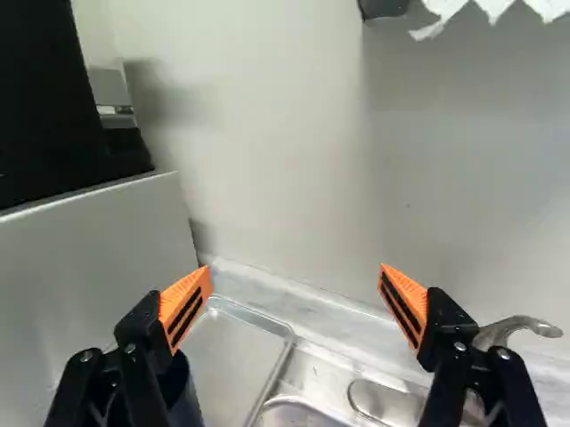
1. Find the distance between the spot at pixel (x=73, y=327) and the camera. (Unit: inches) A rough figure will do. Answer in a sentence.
The spot at pixel (x=73, y=327) sits 11 inches from the camera.
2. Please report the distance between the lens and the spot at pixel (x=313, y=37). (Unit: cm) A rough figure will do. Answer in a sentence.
The spot at pixel (x=313, y=37) has a depth from the camera of 28 centimeters.
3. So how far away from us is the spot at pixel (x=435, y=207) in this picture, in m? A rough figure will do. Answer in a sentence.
The distance between the lens and the spot at pixel (x=435, y=207) is 0.30 meters.
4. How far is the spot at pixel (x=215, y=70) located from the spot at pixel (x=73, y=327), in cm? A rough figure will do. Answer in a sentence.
The distance of the spot at pixel (x=215, y=70) from the spot at pixel (x=73, y=327) is about 43 centimeters.
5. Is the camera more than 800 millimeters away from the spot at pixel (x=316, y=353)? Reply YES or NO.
NO
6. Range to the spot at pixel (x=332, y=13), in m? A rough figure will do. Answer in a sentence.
From the viewpoint of this photo, the spot at pixel (x=332, y=13) is 0.26 meters away.
